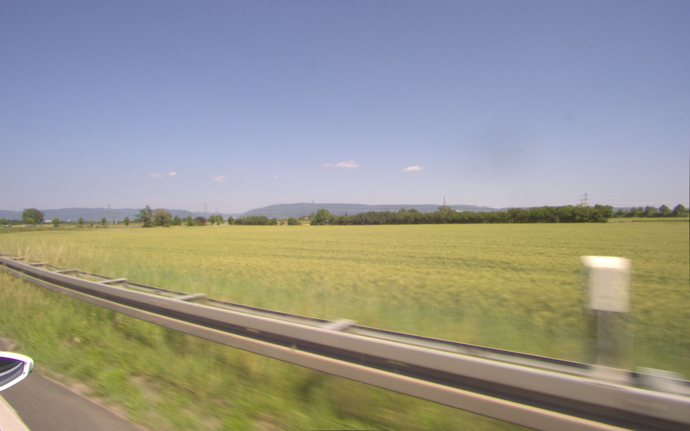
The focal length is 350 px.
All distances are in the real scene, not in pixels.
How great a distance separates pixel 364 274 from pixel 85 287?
27.4 feet

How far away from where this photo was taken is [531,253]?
22396mm

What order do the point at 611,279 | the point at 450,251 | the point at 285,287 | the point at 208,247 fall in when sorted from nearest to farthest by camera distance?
1. the point at 285,287
2. the point at 611,279
3. the point at 450,251
4. the point at 208,247

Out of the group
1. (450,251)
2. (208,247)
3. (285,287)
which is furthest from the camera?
(208,247)

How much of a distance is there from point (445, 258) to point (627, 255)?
11.1 metres

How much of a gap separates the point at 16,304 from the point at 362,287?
774cm

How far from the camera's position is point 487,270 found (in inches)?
616

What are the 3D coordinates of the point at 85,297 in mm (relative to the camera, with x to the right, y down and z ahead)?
(-3580, 994, 4863)

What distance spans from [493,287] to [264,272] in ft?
26.5

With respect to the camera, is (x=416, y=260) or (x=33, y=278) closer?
(x=33, y=278)

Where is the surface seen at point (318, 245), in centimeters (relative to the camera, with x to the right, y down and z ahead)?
(-247, 205, 3284)

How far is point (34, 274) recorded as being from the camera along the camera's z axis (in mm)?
6540

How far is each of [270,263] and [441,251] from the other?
13388 millimetres

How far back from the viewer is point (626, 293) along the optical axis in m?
9.18

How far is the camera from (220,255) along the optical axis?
22.7 metres

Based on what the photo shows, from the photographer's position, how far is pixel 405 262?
1813 centimetres

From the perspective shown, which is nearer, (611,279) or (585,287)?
(585,287)

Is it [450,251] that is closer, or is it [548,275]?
[548,275]

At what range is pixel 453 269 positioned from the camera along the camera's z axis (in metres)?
15.0

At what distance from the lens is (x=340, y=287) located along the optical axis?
408 inches

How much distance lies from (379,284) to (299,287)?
2.43 meters

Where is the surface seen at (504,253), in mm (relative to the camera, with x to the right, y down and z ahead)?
(10265, 1968, 22757)

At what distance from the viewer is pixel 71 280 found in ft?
16.9
